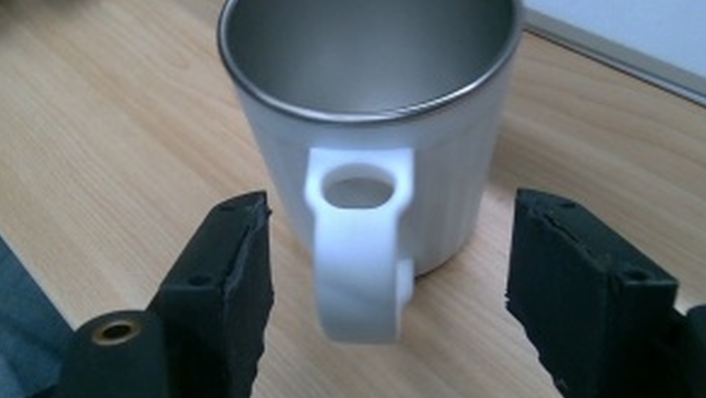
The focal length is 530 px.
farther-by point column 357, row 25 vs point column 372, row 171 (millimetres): 42
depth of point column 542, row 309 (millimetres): 91
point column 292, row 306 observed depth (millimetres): 208
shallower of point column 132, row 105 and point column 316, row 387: point column 316, row 387
